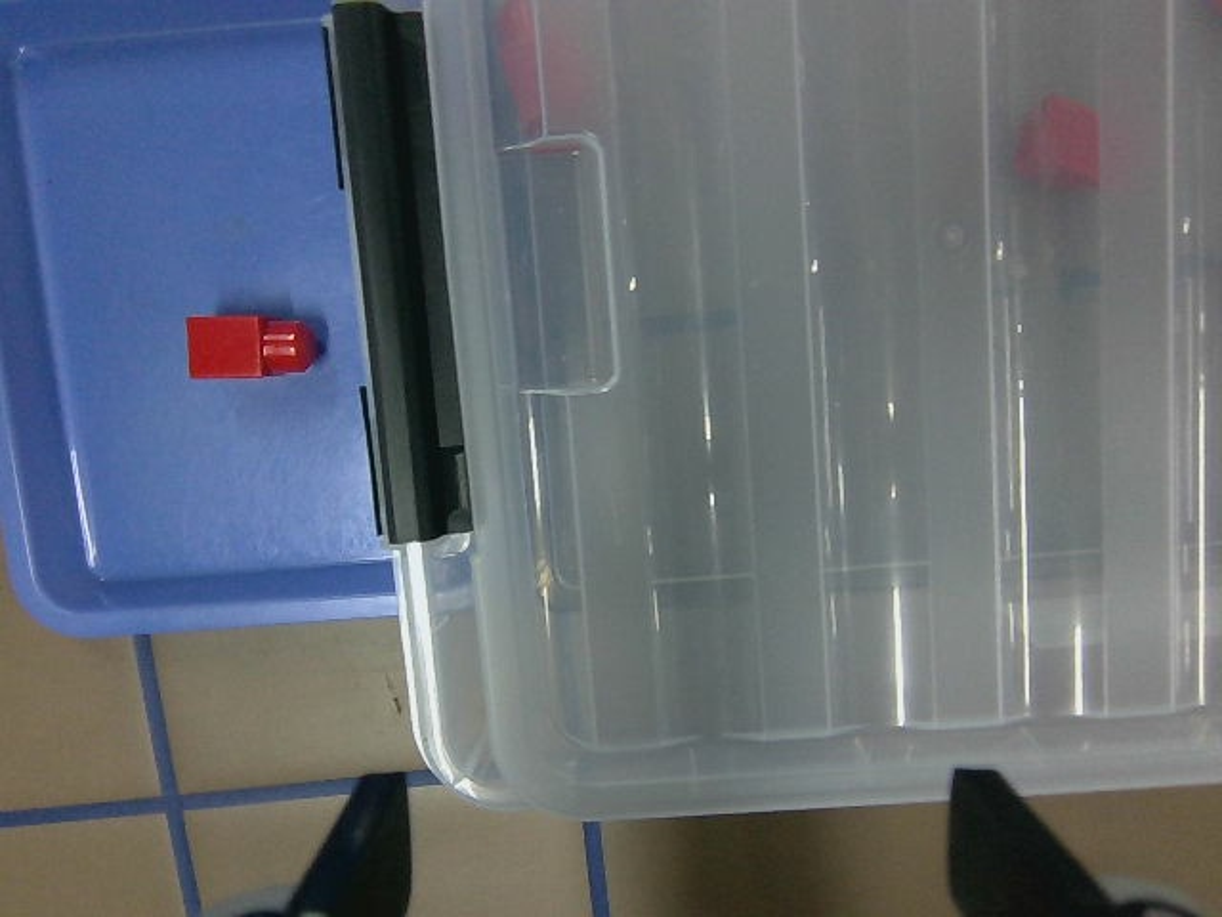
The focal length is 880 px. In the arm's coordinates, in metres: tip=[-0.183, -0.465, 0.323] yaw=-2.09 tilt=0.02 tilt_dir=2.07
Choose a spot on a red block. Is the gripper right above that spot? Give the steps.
Red block: pixel (226, 344)
Where the gripper would land: (646, 492)
Gap right in the image ≈ -0.211 m
Gap up in the image ≈ 0.082 m
Image right, in the arm's axes = (cos(yaw), sin(yaw)) = (cos(-2.09), sin(-2.09)) = (-0.496, -0.868)
Image up, in the arm's axes = (-sin(yaw), cos(yaw)) = (0.868, -0.496)
Move = gap right × image right + gap up × image up = -0.211 × (-0.496, -0.868) + 0.082 × (0.868, -0.496) = (0.176, 0.142) m
New position = tip + move = (-0.183, -0.465) + (0.176, 0.142) = (-0.007, -0.323) m
Distance to move = √(0.176² + 0.142²) = 0.226 m
Lined up (within 0.02 m)? 0.226 ≥ 0.02, so no
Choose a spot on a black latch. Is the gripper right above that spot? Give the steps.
Black latch: pixel (375, 46)
Where the gripper would land: (646, 492)
Gap right in the image ≈ -0.092 m
Gap up in the image ≈ 0.178 m
Image right, in the arm's axes = (cos(yaw), sin(yaw)) = (cos(-2.09), sin(-2.09)) = (-0.496, -0.868)
Image up, in the arm's axes = (-sin(yaw), cos(yaw)) = (0.868, -0.496)
Move = gap right × image right + gap up × image up = -0.092 × (-0.496, -0.868) + 0.178 × (0.868, -0.496) = (0.200, -0.008) m
New position = tip + move = (-0.183, -0.465) + (0.200, -0.008) = (0.017, -0.473) m
Distance to move = √(0.200² + (-0.008)²) = 0.200 m
Lined up (within 0.02 m)? 0.200 ≥ 0.02, so no
